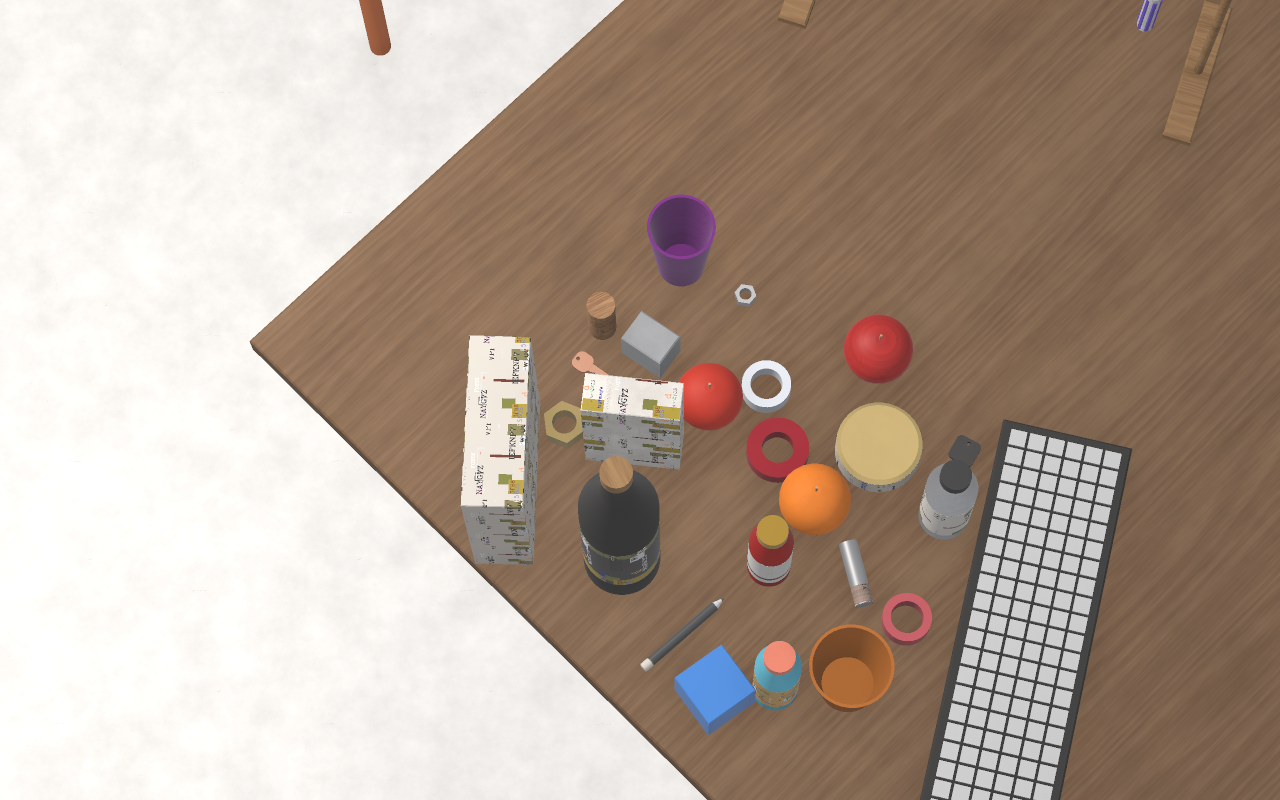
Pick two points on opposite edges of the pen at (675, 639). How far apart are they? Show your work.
Real size: about 10.5 cm
Opposite edges: (642, 668), (723, 598)
Apparent size = sqrt((723 - 642)^2 + (668 - 598)^2) = 107 px
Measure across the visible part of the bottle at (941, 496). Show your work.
Real size: about 4.9 cm
Opposite edges: (924, 491), (972, 507)
Apparent size = sqrt((972 - 924)^2 + (507 - 491)^2) = 51 px
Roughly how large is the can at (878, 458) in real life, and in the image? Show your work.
Real size: about 8.9 cm
Opposite edges: (878, 403), (878, 491)
Apparent size = 491 - 403 = 88 px
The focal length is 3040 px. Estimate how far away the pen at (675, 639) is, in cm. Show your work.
Distance from the camera = focal length * real size / apparent size = 3040 * 10.5 / 107 = 298.3 cm
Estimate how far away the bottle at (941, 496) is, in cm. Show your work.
Distance from the camera = focal length * real size / apparent size = 3040 * 4.9 / 51 = 292.1 cm
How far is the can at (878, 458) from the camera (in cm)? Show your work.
Distance from the camera = focal length * real size / apparent size = 3040 * 8.9 / 88 = 307.5 cm
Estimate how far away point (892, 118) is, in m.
3.136
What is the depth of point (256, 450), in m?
3.835
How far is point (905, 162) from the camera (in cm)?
312.1
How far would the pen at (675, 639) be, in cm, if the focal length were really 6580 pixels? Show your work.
Distance from the camera = focal length * real size / apparent size = 6580 * 10.5 / 107 = 645.7 cm
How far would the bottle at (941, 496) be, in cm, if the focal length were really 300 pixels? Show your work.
Distance from the camera = focal length * real size / apparent size = 300 * 4.9 / 51 = 28.8 cm
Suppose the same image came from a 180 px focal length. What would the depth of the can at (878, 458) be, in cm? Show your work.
Distance from the camera = focal length * real size / apparent size = 180 * 8.9 / 88 = 18.2 cm
